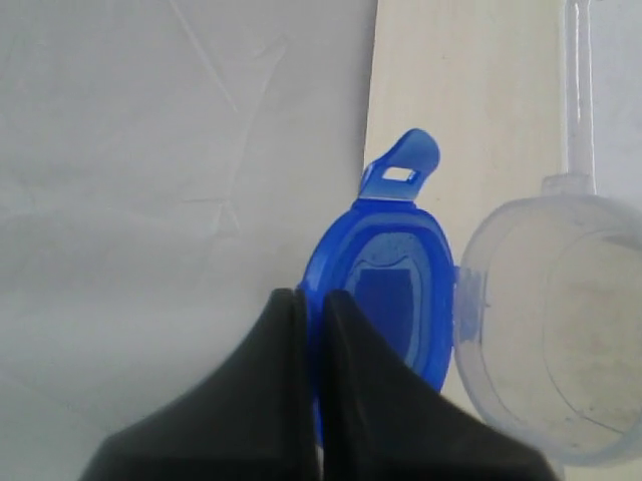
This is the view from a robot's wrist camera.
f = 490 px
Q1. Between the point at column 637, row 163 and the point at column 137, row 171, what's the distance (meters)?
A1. 0.48 meters.

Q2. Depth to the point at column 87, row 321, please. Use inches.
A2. 21 inches.

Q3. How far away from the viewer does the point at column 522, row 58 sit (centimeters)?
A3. 42 centimeters.

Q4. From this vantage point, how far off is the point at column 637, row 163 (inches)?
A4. 12 inches.

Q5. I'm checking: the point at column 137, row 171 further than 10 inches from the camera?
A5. Yes.

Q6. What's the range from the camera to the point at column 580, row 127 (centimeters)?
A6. 35 centimeters.

